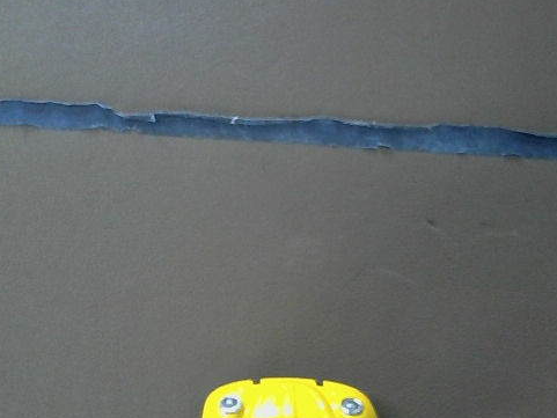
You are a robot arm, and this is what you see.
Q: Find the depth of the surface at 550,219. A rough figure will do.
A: Roughly 18 centimetres.
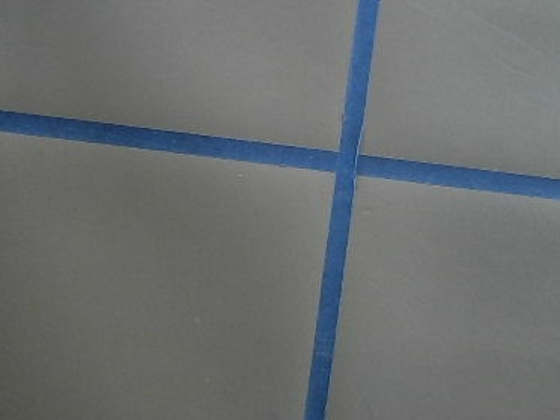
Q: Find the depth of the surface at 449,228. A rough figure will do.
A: Roughly 34 centimetres.
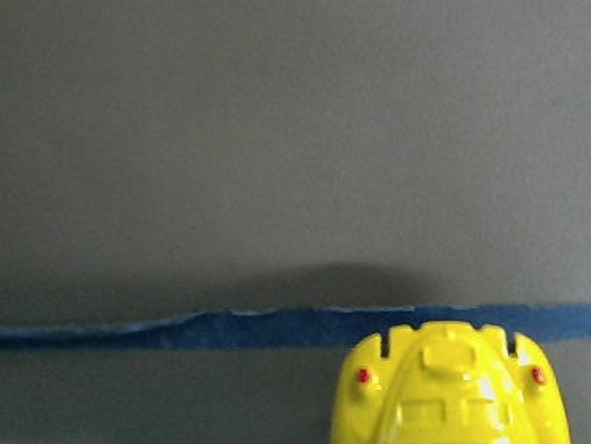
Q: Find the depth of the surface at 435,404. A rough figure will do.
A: Roughly 13 centimetres.
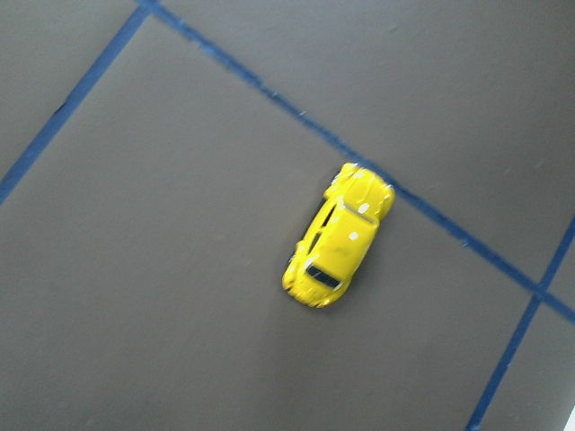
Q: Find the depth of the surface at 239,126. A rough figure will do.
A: Roughly 32 centimetres.
